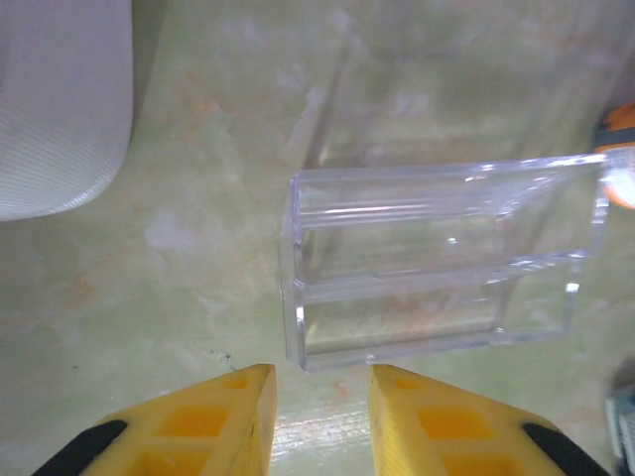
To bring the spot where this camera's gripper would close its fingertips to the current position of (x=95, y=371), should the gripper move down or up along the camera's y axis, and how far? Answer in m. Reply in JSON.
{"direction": "down", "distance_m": 0.027}

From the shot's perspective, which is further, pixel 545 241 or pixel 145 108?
pixel 545 241

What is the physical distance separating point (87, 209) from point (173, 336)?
64 millimetres

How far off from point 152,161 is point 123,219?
0.027 meters

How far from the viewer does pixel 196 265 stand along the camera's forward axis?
0.549 feet

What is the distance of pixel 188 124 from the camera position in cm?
16.1

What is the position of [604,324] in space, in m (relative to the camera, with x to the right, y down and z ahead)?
(0.152, 0.046, 0.204)

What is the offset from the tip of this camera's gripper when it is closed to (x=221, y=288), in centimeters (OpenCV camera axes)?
(-4.3, -0.8, 7.5)

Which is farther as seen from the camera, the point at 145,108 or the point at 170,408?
the point at 145,108

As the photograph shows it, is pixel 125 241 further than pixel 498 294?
No

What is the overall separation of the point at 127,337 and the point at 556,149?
0.712 ft

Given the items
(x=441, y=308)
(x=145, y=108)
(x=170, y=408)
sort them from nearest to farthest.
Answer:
(x=170, y=408) → (x=145, y=108) → (x=441, y=308)

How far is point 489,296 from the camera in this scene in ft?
0.627

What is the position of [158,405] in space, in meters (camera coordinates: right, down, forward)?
(-0.029, 0.031, 0.071)

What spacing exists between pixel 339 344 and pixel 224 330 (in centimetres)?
5.3

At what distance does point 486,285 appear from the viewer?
0.625 ft

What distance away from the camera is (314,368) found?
0.591 feet

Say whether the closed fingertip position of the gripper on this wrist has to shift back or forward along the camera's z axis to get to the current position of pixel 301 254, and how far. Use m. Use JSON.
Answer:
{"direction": "forward", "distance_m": 0.078}

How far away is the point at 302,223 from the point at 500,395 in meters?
0.135

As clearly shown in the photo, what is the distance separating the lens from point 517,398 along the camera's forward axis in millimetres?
200

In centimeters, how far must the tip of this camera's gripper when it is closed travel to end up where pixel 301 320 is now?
8.2

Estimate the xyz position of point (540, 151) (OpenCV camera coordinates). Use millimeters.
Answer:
(108, -42, 188)

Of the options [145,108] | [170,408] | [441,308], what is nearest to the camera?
[170,408]

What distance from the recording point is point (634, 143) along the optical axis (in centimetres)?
16.7

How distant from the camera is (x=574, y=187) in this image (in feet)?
0.632

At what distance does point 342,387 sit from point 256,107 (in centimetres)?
13.3

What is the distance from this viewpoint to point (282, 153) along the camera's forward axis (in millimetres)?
168
